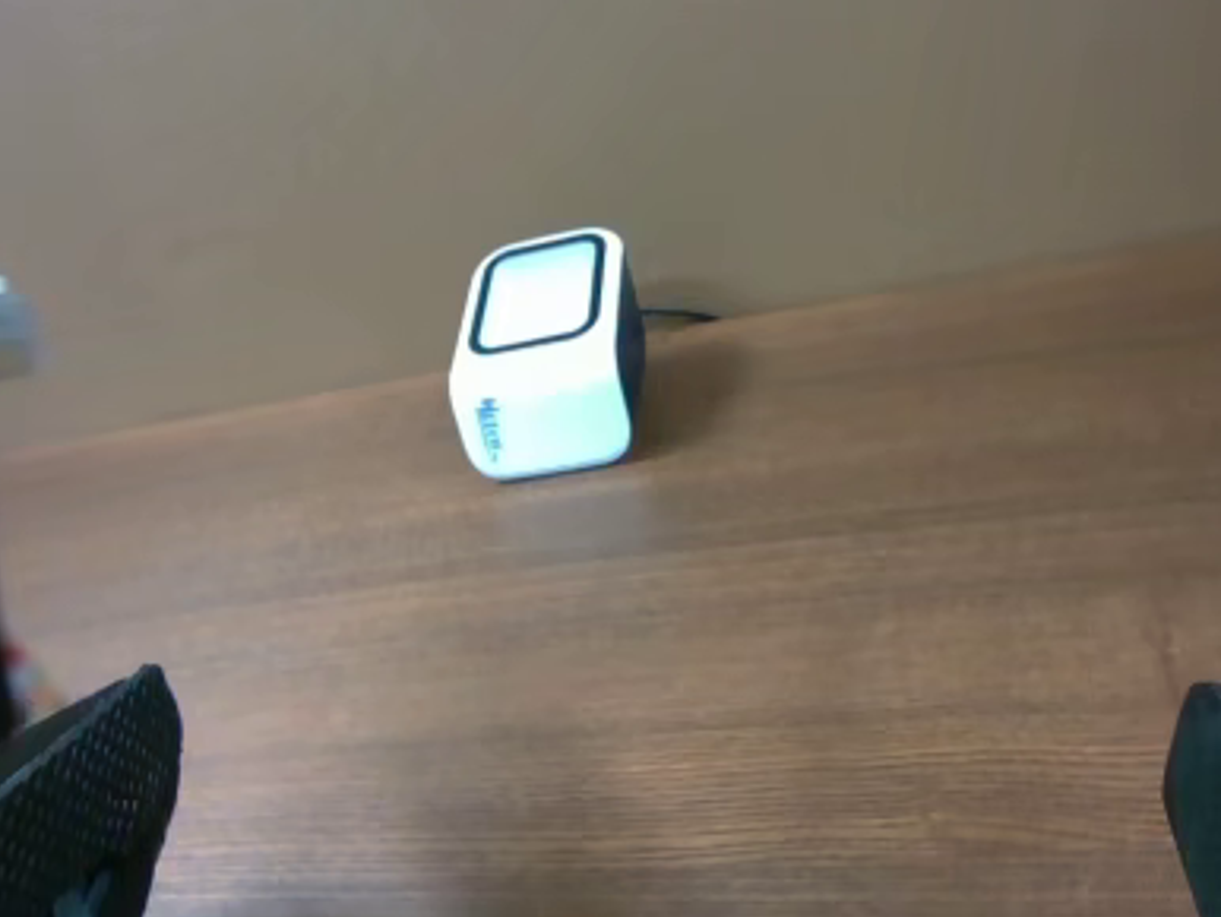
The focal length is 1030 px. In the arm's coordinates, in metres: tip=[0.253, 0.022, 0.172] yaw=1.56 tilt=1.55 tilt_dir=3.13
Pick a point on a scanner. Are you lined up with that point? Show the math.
Scanner: pixel (548, 352)
Spot straight below the gripper: below the image
Offset right in the image ≈ -0.097 m
Offset up in the image ≈ 0.387 m
Image right, in the arm's axes = (cos(yaw), sin(yaw)) = (cos(1.56), sin(1.56)) = (0.011, 1.000)
Image up, in the arm's axes = (-sin(yaw), cos(yaw)) = (-1.000, 0.011)
Move = offset right · image right + offset up · image up = -0.097 · (0.011, 1.000) + 0.387 · (-1.000, 0.011) = (-0.388, -0.093) m
New position = tip + move = (0.253, 0.022) + (-0.388, -0.093) = (-0.135, -0.071) m
Distance to move = √((-0.388)² + (-0.093)²) = 0.399 m
Lined up (within 0.02 m)? 0.399 ≥ 0.02, so no
